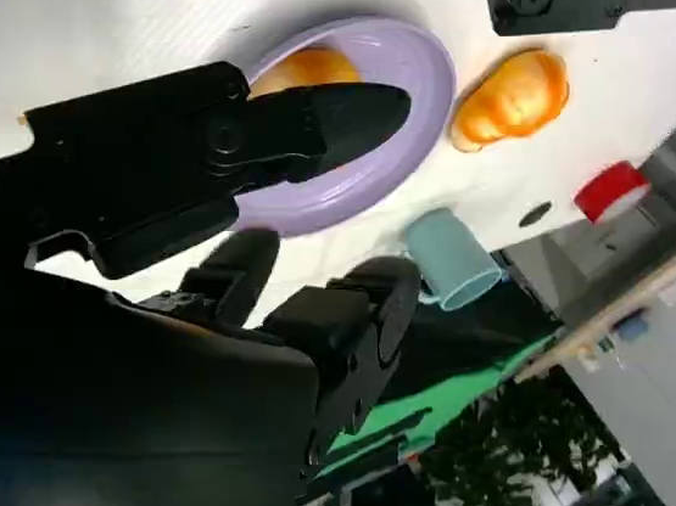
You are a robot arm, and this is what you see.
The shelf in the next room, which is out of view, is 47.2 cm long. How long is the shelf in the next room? 47.2 cm
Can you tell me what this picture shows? A black robotic gripper is held over a white table with a purple plate, bread-like items, a light blue mug and a red and white object.
Relative to the camera, is the bun at pixel x=303, y=71 nearer than the surface at x=554, y=438? Yes
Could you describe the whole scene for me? Black gripper parts fill much of the left side, in front of a white tabletop holding a purple plate, golden-brown bread-like pieces and a light blue mug. A red and white object sits near the table's edge. The background is tilted and shows a bright green surface, dark foliage and a pale wall.
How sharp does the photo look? It is a little soft and blurry, especially in the background.
